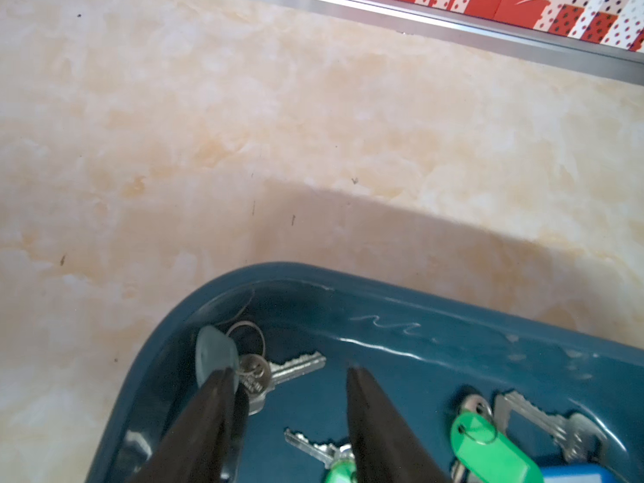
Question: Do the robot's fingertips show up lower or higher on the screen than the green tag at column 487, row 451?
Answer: Higher.

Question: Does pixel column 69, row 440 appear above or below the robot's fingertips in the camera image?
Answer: Below.

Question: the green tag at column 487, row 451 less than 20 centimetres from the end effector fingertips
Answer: Yep.

